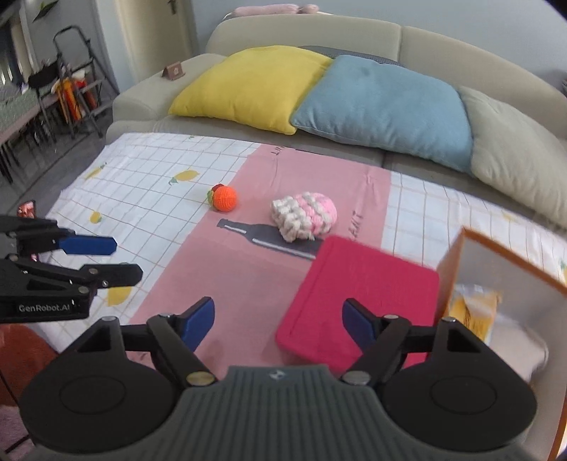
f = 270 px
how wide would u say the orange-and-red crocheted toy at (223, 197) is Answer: 5.2 centimeters
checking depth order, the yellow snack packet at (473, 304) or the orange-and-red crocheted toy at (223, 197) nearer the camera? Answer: the yellow snack packet
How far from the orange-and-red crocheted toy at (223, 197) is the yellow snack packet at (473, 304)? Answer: 38.0 centimeters
